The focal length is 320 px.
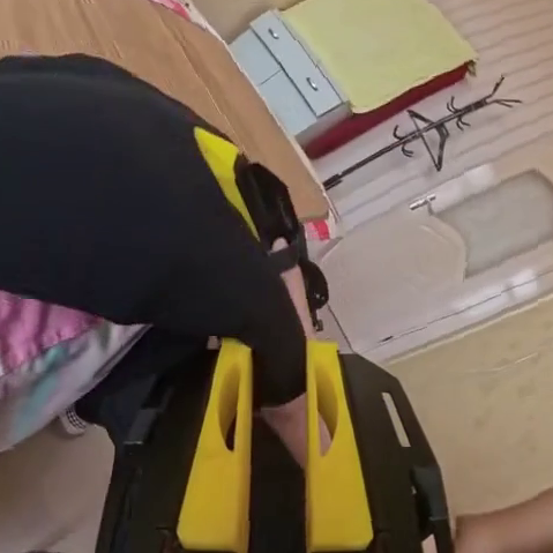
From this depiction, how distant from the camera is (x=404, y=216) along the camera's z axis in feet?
8.547

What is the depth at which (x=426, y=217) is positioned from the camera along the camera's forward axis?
2530 millimetres

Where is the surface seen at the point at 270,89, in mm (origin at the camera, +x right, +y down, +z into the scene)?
(-50, -1403, 2262)

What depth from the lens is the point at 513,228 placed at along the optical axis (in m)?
2.284

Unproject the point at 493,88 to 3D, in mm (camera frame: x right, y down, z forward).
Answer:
(1725, -1653, 2125)

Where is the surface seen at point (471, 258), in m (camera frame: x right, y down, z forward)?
(1.611, -0.215, 2.437)

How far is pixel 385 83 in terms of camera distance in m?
2.138

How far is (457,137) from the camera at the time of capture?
91.60 inches

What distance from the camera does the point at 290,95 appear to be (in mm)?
2237

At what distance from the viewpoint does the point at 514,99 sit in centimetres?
210.9

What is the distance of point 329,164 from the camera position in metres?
2.775

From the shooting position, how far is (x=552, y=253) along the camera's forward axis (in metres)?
2.179
